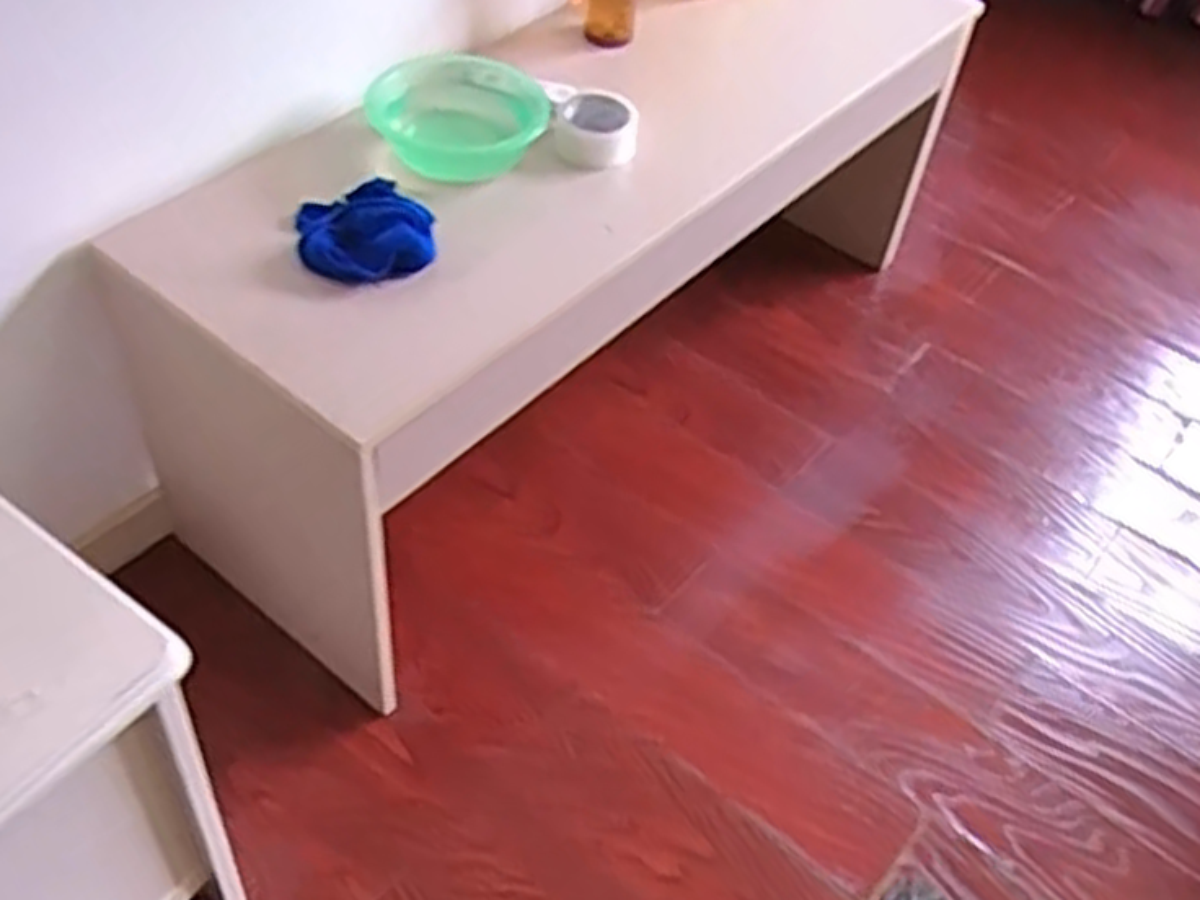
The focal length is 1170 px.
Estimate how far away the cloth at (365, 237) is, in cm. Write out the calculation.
Edges: (294, 225), (434, 225)
True size ≈ 14.4 cm
Size in the image = 434 - 294 = 140 px
Depth = focal length · true size / size in the image = 1170 · 14.4 / 140 = 120.3 cm
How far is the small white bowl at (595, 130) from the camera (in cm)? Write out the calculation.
Edges: (552, 128), (638, 128)
True size ≈ 10.2 cm
Size in the image = 638 - 552 = 86 px
Depth = focal length · true size / size in the image = 1170 · 10.2 / 86 = 138.8 cm
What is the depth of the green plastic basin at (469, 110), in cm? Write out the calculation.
Edges: (364, 113), (551, 113)
True size ≈ 22.3 cm
Size in the image = 551 - 364 = 187 px
Depth = focal length · true size / size in the image = 1170 · 22.3 / 187 = 139.5 cm
